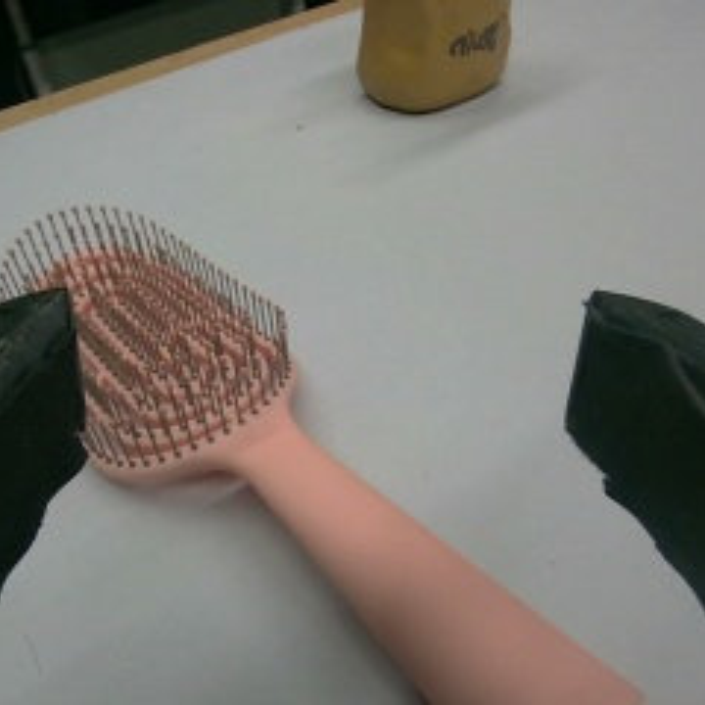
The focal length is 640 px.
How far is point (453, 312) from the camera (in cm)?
22.6
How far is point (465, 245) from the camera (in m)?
0.256
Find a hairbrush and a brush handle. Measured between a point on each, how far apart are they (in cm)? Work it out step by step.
Hairbrush: at (183, 348), depth ≈ 20.9 cm
Brush handle: at (477, 650), depth ≈ 12.3 cm
Offset across the image ≈ 9.2 cm
Depth offset = 20.9 - 12.3 = 8.6 cm
Distance = √(offset across the image² + depth offset²) = √(9.2² + 8.6²) = 12.6 cm
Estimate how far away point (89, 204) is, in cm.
31.7
